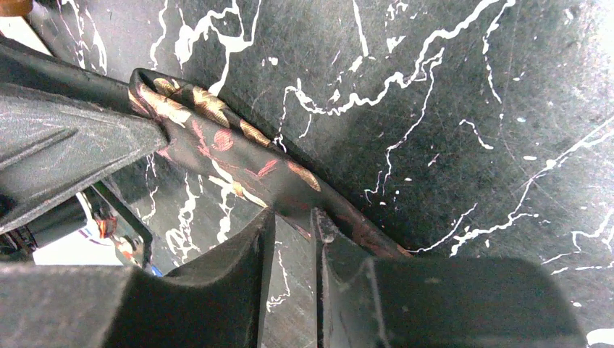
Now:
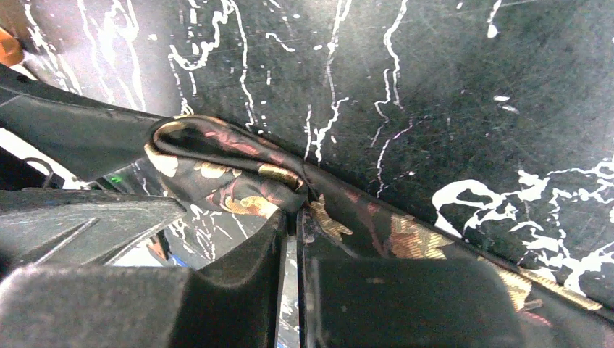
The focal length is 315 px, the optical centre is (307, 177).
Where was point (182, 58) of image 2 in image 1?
[307, 97]
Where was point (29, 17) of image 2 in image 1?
out of view
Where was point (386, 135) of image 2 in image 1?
[566, 262]
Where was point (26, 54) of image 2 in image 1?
[34, 4]
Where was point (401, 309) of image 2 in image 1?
on the gripper
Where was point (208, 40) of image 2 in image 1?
[363, 95]
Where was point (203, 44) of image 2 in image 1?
[352, 95]
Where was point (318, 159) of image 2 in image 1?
[452, 254]
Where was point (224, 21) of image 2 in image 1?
[403, 85]
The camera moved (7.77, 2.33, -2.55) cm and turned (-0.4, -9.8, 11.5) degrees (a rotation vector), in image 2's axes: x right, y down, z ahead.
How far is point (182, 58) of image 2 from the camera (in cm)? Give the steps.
Match in image 1: (307, 97)
Lens distortion: small
Corrected for the turn = (307, 97) rotated by (0.4, 9.8, -11.5) degrees = (345, 90)
Parallax in x = 345 - 182 = 163 px
Pixels from centre = 345 - 307 = 38 px
Depth = (focal length × move right - pixels from centre × move ahead) / parallax = (315 × 7.77 - 38 × (-2.55)) / 163 = (2447.55 - (-96.9)) / 163 = 2544.45 / 163 = 15.6 cm
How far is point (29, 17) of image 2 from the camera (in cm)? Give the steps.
Match in image 1: out of view, so can't triangulate
Depth by eye ≈ 23.7 cm
